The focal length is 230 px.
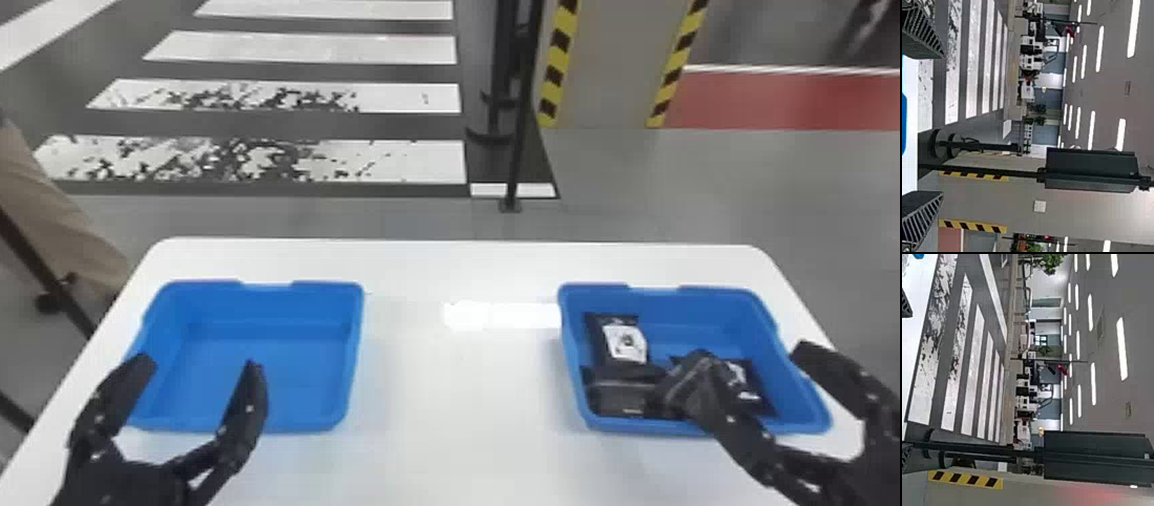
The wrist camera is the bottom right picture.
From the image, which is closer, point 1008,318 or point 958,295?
point 958,295

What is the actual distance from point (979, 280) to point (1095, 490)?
12.058 ft

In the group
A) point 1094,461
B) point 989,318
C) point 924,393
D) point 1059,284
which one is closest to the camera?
point 1094,461

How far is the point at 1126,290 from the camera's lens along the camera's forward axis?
4.782 metres

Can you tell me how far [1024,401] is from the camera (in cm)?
984.7

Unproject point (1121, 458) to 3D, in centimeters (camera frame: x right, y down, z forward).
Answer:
(59.7, 50.4, 156.7)

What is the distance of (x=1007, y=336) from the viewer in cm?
739.2

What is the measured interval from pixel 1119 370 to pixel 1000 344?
3034 mm

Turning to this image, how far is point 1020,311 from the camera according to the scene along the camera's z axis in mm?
9052

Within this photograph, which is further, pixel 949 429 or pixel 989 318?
pixel 989 318

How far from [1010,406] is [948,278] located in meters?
5.562

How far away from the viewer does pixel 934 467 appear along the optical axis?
2.442 meters

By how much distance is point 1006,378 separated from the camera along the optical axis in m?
7.407

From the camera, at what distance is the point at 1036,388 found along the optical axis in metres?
10.715

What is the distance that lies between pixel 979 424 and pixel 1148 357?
9.989 feet

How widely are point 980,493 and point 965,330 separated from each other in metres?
2.243

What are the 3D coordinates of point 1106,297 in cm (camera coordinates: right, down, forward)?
(194.4, -208.8, 606.2)

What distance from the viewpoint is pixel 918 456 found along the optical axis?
2090mm

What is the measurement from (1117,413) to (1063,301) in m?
6.491

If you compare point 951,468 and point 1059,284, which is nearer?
point 951,468

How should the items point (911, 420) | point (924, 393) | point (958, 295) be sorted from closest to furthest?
point (911, 420), point (924, 393), point (958, 295)

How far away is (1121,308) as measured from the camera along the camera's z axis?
504.1cm

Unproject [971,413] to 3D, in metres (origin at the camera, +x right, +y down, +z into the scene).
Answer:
(-0.958, 0.562, 3.792)
